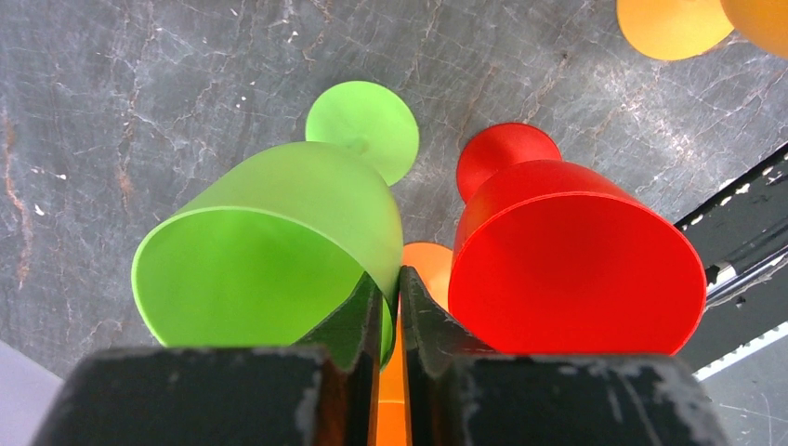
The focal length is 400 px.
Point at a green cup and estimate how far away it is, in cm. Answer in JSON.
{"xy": [253, 262], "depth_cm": 16.3}
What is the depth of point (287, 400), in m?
0.031
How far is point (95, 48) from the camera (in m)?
0.290
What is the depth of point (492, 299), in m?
0.172
